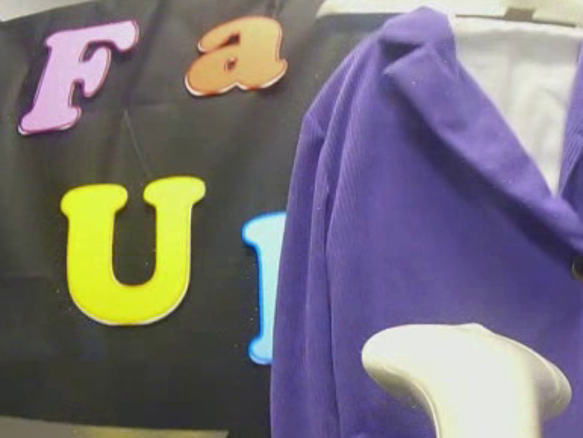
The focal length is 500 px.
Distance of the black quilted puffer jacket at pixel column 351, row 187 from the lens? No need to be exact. I don't see any black quilted puffer jacket in this image.
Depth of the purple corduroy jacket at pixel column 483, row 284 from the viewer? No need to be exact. Roughly 14 in.
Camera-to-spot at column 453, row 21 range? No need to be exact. Maybe 17 in.
